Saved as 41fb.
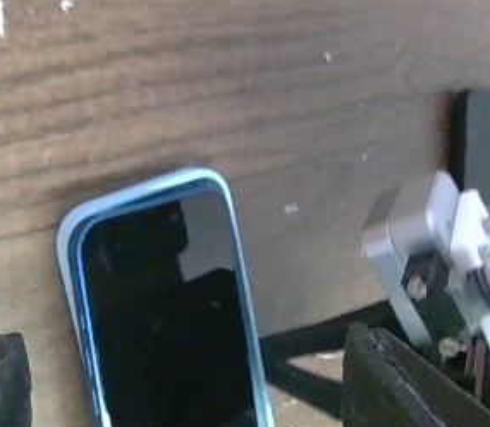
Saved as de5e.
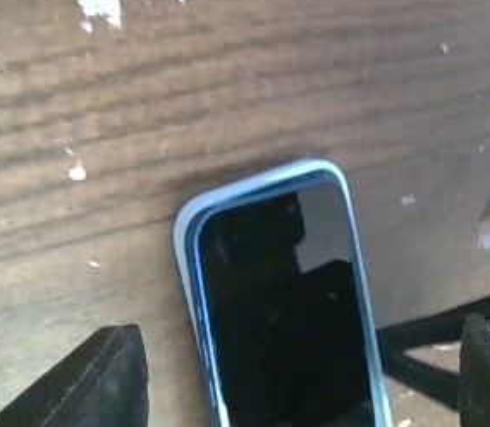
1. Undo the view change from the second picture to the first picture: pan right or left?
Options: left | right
left
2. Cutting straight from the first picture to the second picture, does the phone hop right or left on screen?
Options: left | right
right
